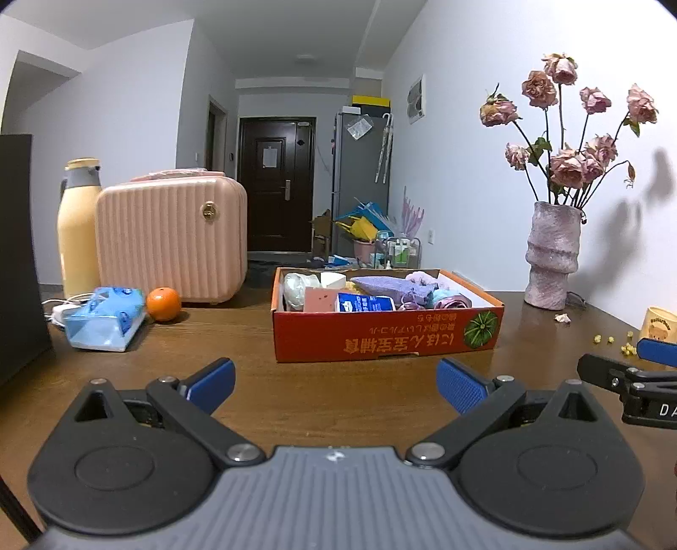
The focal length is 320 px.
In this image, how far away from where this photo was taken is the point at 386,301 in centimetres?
42.5

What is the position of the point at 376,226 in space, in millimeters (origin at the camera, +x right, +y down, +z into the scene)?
(338, -482, 2663)

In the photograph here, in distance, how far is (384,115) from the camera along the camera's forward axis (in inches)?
112.20

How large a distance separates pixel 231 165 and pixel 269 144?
0.684 m

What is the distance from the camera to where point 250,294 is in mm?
645

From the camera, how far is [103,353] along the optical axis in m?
0.355

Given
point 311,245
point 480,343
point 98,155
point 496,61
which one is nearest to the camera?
point 480,343

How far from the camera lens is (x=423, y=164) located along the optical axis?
2089mm

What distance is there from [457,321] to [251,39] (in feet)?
12.007

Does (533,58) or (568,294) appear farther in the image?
(533,58)

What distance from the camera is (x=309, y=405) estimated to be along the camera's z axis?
12.22 inches

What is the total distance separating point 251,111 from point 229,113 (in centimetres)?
49.1

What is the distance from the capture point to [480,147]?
1.289 m

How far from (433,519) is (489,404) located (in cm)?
4.7

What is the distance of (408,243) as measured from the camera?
2.119 m

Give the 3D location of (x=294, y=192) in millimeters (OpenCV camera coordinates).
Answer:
(-647, -1380, 4679)

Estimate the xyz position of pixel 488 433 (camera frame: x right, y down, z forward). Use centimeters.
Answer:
(3.9, 3.9, 6.8)

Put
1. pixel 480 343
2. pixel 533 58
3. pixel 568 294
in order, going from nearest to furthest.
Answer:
pixel 480 343
pixel 568 294
pixel 533 58

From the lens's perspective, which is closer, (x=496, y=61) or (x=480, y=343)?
(x=480, y=343)

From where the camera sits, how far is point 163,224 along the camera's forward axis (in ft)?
1.631

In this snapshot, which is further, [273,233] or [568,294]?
[273,233]

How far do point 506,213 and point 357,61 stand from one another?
9.879 feet

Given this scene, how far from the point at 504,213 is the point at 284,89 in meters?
4.165
